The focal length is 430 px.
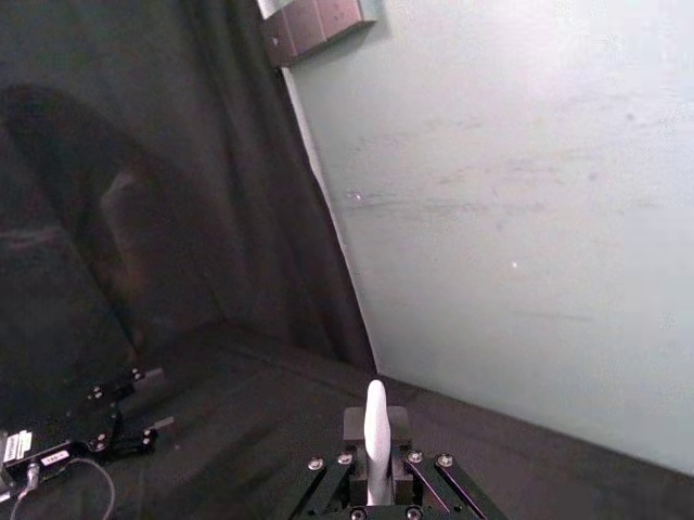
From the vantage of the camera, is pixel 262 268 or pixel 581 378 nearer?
pixel 581 378

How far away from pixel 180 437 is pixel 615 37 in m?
0.74

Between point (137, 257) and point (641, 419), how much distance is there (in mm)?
934

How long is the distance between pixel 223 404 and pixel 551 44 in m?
0.65

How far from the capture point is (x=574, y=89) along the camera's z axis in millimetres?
540

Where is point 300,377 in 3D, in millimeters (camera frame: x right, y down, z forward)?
(-66, 169, 616)

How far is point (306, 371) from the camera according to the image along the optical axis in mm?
627

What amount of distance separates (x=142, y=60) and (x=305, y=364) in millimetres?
623

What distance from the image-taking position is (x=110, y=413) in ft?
1.47

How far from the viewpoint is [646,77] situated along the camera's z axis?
48.4cm

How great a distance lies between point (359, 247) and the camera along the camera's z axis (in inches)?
38.02

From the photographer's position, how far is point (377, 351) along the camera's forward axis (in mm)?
1099

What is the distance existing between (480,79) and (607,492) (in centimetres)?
52.6

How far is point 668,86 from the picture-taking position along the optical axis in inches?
18.69

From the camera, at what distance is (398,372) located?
42.31 inches

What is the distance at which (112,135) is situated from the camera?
0.78 metres

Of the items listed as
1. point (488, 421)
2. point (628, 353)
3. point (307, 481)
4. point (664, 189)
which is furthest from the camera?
point (628, 353)

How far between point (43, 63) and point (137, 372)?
0.57m

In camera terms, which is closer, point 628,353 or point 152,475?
point 152,475

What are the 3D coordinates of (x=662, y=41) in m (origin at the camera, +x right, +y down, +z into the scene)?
(0.345, -0.240, 0.463)

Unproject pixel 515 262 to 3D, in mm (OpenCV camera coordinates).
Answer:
(282, 3, 711)

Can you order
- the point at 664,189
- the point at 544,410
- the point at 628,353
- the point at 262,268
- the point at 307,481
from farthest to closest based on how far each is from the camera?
1. the point at 262,268
2. the point at 544,410
3. the point at 628,353
4. the point at 664,189
5. the point at 307,481

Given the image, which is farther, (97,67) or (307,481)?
(97,67)
